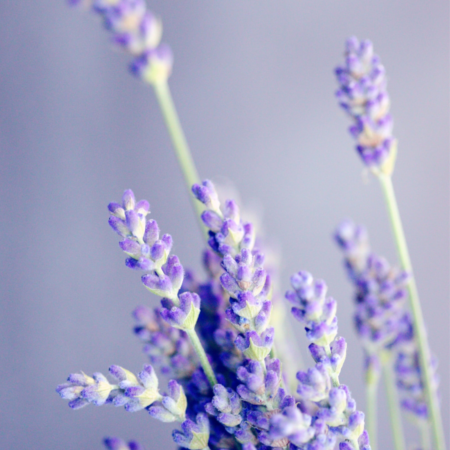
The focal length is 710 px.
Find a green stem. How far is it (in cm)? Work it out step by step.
Location: (180, 144)
Endpoints: (161, 82), (207, 235)
Size in the image = sqrt((207 - 161)**2 + (235 - 82)**2) = 160 px
Actual size ~ 5.1 cm
Distance from the camera = focal length * actual size / size in the image = 710 * 5.1 / 160 = 22.6 cm
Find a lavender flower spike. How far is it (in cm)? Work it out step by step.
Location: (368, 105)
Endpoints: (353, 38), (384, 171)
Size in the image = sqrt((384 - 353)**2 + (171 - 38)**2) = 137 px
Actual size ~ 4.0 cm
Distance from the camera = focal length * actual size / size in the image = 710 * 4.0 / 137 = 20.7 cm
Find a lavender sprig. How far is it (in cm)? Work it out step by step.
Location: (158, 267)
Endpoints: (123, 196), (216, 382)
Size in the image = sqrt((216 - 123)**2 + (382 - 196)**2) = 208 px
Actual size ~ 5.3 cm
Distance from the camera = focal length * actual size / size in the image = 710 * 5.3 / 208 = 18.1 cm
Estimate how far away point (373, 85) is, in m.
0.206
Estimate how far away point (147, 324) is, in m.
0.205
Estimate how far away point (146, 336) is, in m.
0.204
